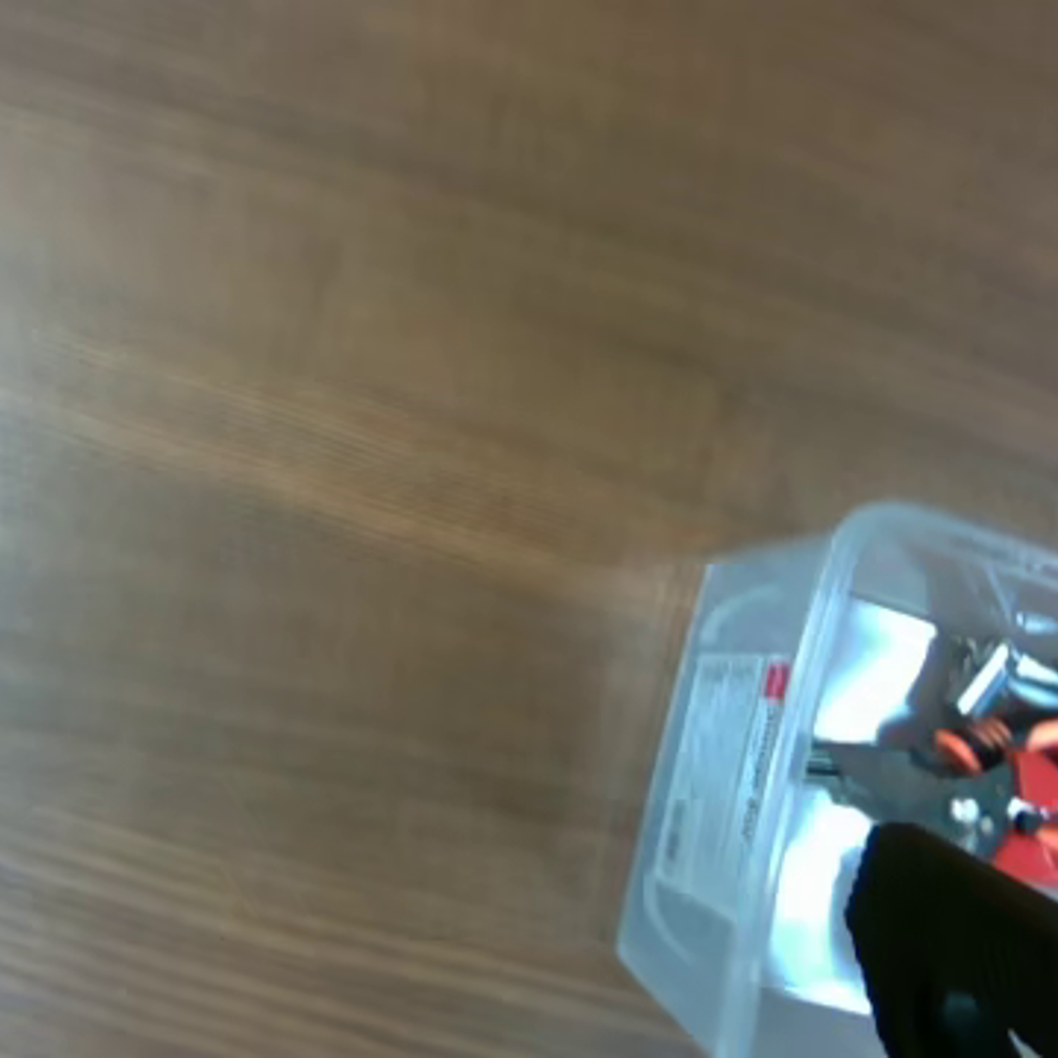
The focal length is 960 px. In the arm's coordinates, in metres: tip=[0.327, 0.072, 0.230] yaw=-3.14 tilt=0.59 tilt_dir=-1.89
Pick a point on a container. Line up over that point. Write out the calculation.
Container: at (733, 794)
Going straight down, the gripper lands at: (260, 695)
Offset right in the picture ≈ 0.141 m
Offset up in the picture ≈ -0.025 m
Picture right, in the arm's axes = (cos(yaw), sin(yaw)) = (cos(-3.14), sin(-3.14)) = (-1.000, -0.002)
Picture up, in the arm's axes = (-sin(yaw), cos(yaw)) = (0.002, -1.000)
Move = offset right × picture right + offset up × picture up = 0.141 × (-1.000, -0.002) + (-0.025) × (0.002, -1.000) = (-0.141, 0.025) m
Target = tip + move = (0.327, 0.072) + (-0.141, 0.025) = (0.186, 0.097) m
Distance to move = √((-0.141)² + 0.025²) = 0.143 m
Lined up before the move (within 0.02 m)? 0.143 ≥ 0.02, so no
